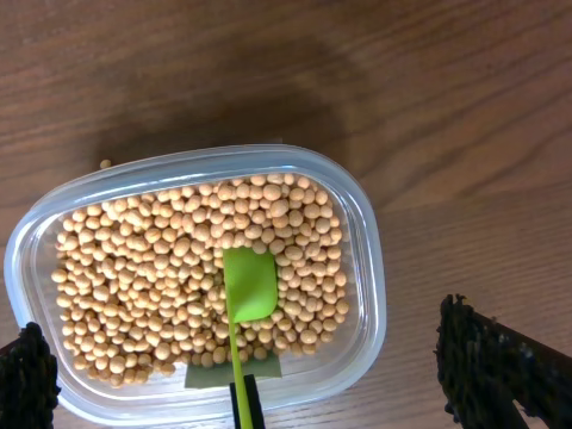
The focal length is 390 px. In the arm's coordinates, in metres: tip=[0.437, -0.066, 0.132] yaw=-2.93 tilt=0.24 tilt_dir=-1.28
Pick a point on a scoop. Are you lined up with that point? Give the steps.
Scoop: at (249, 267)
Where the gripper would land: (235, 253)
Offset right in the picture ≈ 0.007 m
Offset up in the picture ≈ -0.007 m
Picture right, in the arm's axes = (cos(yaw), sin(yaw)) = (cos(-2.93), sin(-2.93)) = (-0.978, -0.210)
Picture up, in the arm's axes = (-sin(yaw), cos(yaw)) = (0.210, -0.978)
Move = offset right × picture right + offset up × picture up = 0.007 × (-0.978, -0.210) + (-0.007) × (0.210, -0.978) = (-0.008, 0.005) m
New position = tip + move = (0.437, -0.066) + (-0.008, 0.005) = (0.429, -0.061) m
Length of the move = √((-0.008)² + 0.005²) = 0.009 m
Lined up (within 0.02 m)? 0.009 < 0.02, so yes
